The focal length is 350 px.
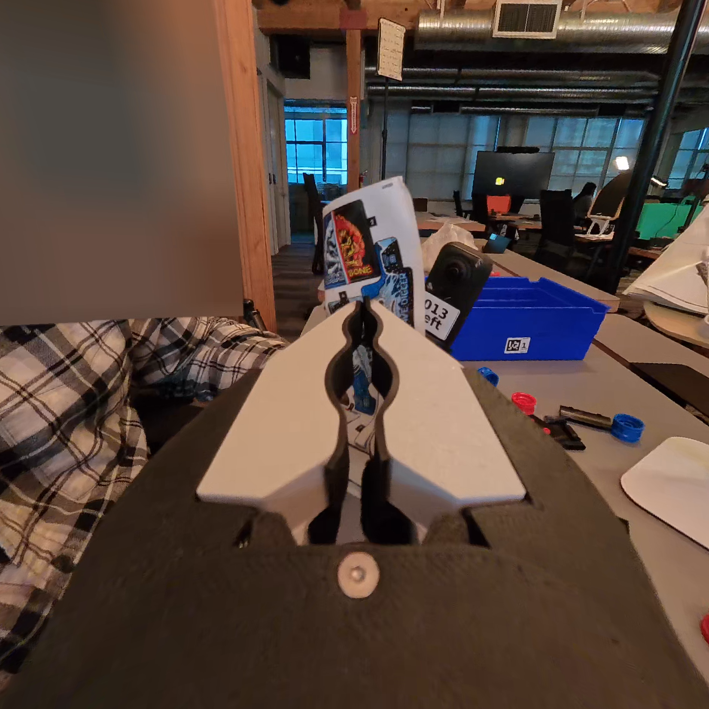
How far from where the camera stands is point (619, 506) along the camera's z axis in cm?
32.8

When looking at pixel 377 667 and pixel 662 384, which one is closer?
pixel 377 667

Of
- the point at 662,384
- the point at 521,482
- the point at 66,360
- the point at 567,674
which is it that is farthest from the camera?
the point at 662,384

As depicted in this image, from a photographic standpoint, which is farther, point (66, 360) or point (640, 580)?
point (66, 360)

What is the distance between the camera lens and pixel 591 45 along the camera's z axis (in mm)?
3650

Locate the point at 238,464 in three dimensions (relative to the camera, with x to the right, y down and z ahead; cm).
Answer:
(-2.3, 2.1, 7.1)

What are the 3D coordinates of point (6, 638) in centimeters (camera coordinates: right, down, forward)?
(-17.3, 14.0, 18.5)

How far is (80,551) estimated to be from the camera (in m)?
0.235

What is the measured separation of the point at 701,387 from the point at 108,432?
0.774 metres

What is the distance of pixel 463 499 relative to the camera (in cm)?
6.4

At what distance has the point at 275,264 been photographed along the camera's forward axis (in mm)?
4763

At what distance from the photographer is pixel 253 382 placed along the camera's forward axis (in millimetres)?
91

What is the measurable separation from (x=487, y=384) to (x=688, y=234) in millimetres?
427

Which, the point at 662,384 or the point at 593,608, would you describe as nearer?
the point at 593,608

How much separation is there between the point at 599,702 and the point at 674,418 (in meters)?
0.570

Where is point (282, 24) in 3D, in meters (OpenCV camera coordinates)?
(-0.894, -4.155, 4.120)

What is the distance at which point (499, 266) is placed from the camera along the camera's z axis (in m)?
1.185

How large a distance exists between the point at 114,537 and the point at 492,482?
0.067 meters

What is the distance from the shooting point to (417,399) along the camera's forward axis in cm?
8.5

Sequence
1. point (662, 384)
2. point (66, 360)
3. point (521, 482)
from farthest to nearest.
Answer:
point (662, 384) → point (66, 360) → point (521, 482)

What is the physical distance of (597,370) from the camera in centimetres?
56.9

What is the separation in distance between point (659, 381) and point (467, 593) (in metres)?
0.678
